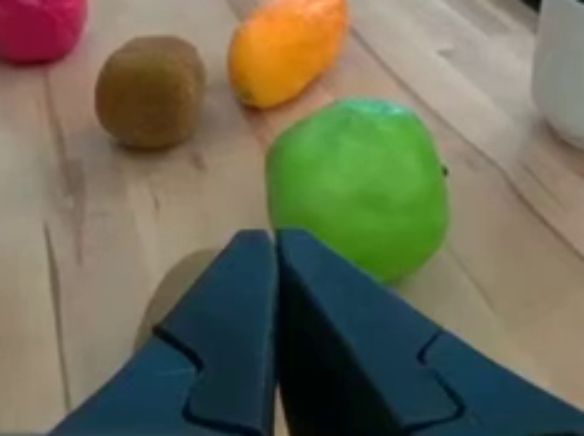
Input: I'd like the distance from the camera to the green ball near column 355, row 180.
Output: ~30.9 cm
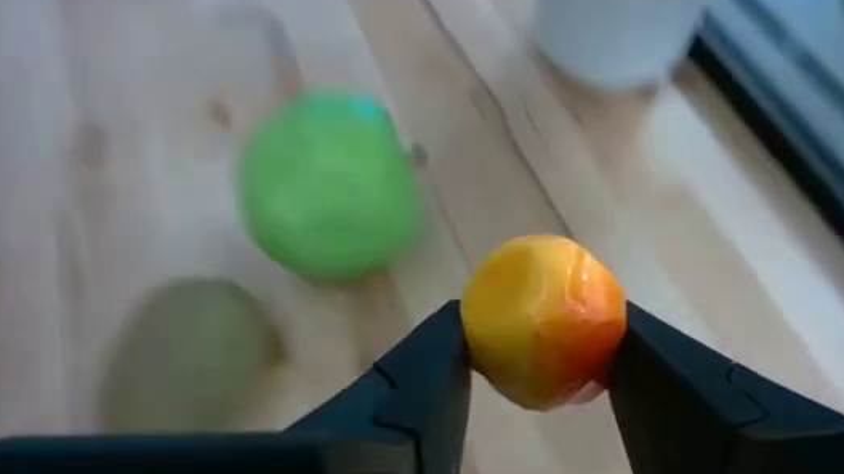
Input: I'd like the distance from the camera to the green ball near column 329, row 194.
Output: ~19.5 cm
